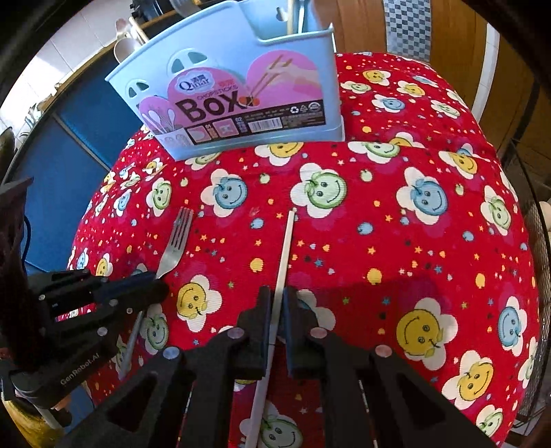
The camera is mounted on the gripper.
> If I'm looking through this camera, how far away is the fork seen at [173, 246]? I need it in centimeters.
16
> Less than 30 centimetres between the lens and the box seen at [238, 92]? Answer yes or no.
Yes.
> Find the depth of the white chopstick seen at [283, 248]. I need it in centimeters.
13
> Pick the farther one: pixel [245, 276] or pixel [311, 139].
pixel [311, 139]
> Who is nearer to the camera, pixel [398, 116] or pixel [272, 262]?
pixel [272, 262]
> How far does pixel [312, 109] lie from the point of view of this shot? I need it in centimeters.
13
